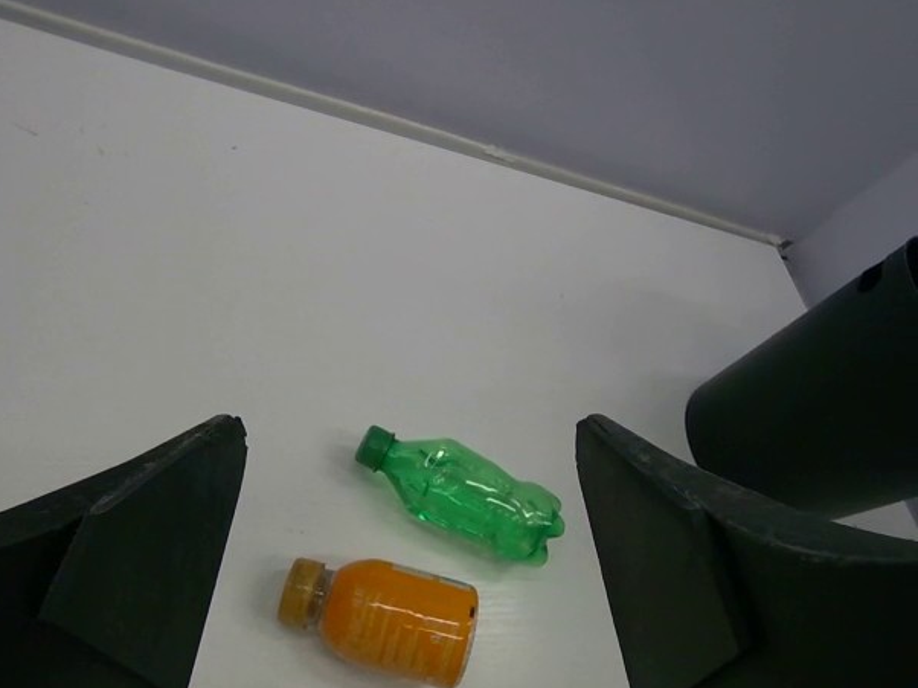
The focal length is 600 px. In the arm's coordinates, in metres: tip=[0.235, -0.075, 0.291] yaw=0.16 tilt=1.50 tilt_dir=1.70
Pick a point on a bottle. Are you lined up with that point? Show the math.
Bottle: at (449, 487)
Going straight down, the gripper lands at: (247, 628)
Gap right in the image ≈ 0.120 m
Gap up in the image ≈ 0.094 m
Image right, in the arm's axes = (cos(yaw), sin(yaw)) = (cos(0.16), sin(0.16)) = (0.987, 0.159)
Image up, in the arm's axes = (-sin(yaw), cos(yaw)) = (-0.159, 0.987)
Move = gap right * image right + gap up * image up = 0.120 * (0.987, 0.159) + 0.094 * (-0.159, 0.987) = (0.103, 0.112) m
Goal = tip + move = (0.235, -0.075) + (0.103, 0.112) = (0.338, 0.037) m
Distance to move = sqrt(0.103^2 + 0.112^2) = 0.152 m
Lined up (within 0.02 m)? 0.152 >= 0.02, so no
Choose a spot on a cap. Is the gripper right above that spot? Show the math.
Cap: at (377, 441)
Going straight down, the gripper lands at: (247, 628)
Gap right in the image ≈ 0.066 m
Gap up in the image ≈ 0.123 m
Image right, in the arm's axes = (cos(yaw), sin(yaw)) = (cos(0.16), sin(0.16)) = (0.987, 0.159)
Image up, in the arm's axes = (-sin(yaw), cos(yaw)) = (-0.159, 0.987)
Move = gap right * image right + gap up * image up = 0.066 * (0.987, 0.159) + 0.123 * (-0.159, 0.987) = (0.046, 0.132) m
Goal = tip + move = (0.235, -0.075) + (0.046, 0.132) = (0.281, 0.057) m
Distance to move = sqrt(0.046^2 + 0.132^2) = 0.140 m
Lined up (within 0.02 m)? 0.140 >= 0.02, so no
